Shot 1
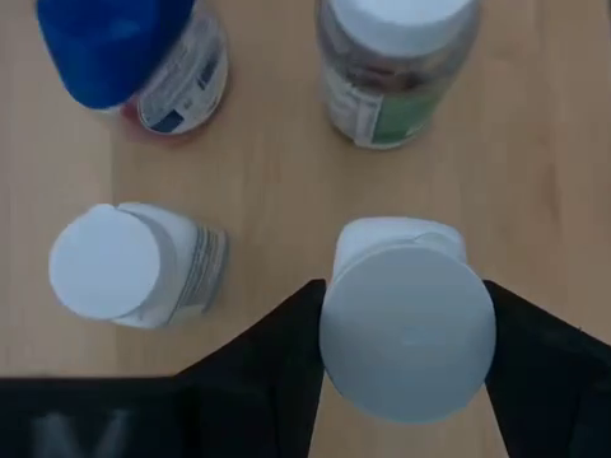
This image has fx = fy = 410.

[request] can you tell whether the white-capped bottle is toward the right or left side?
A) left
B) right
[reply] B
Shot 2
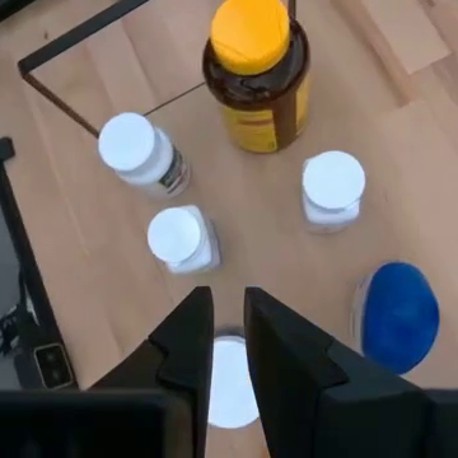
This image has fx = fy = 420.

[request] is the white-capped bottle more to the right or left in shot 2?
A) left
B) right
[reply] A
